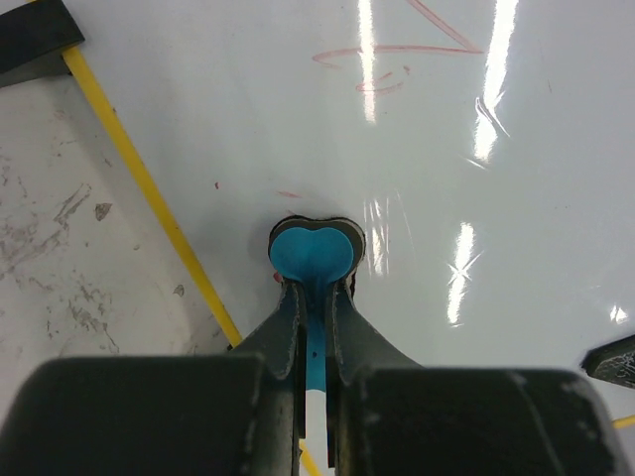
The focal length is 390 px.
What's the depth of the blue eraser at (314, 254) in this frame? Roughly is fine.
134 millimeters
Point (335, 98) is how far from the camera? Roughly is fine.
144 millimeters
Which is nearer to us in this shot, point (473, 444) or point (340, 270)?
point (473, 444)
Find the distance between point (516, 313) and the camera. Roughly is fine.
184 millimeters
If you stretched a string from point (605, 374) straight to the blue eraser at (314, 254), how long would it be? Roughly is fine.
170 millimeters
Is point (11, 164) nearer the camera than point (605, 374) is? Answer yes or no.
yes
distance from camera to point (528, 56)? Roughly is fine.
138 millimeters
